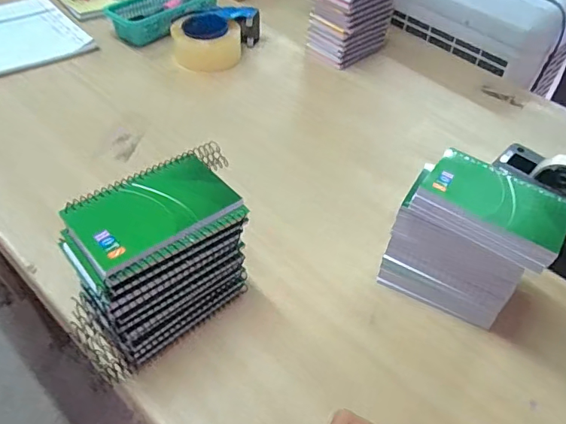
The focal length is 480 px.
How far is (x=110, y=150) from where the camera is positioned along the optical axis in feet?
2.249

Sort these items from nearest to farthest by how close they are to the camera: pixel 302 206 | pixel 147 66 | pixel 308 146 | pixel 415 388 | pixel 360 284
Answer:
pixel 415 388 → pixel 360 284 → pixel 302 206 → pixel 308 146 → pixel 147 66

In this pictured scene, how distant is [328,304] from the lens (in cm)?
52.9

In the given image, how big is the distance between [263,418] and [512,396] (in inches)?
9.74

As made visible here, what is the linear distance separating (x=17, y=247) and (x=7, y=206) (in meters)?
0.096

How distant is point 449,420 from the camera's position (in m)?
0.429

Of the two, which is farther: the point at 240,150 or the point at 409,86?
the point at 409,86

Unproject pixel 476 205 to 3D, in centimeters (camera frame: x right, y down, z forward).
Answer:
(17.8, -0.6, 43.1)

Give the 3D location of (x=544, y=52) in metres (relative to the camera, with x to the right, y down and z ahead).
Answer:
(0.505, -0.309, 0.895)

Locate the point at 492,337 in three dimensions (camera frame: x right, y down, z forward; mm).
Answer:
(228, 136, 507)

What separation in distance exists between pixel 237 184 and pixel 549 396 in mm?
442

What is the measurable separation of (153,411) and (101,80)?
1.920 feet

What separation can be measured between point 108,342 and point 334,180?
0.395 m

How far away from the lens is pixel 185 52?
2.785 ft

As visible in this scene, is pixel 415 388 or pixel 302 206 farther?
pixel 302 206

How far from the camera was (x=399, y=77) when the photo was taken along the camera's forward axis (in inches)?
35.08

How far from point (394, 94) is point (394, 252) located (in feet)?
1.434

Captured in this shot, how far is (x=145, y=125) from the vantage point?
74.3cm

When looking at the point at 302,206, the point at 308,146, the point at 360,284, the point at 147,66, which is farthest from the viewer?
the point at 147,66

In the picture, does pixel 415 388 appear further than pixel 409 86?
No

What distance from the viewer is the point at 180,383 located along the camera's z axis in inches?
17.96

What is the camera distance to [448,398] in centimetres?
44.6

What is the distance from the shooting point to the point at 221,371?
0.467 metres
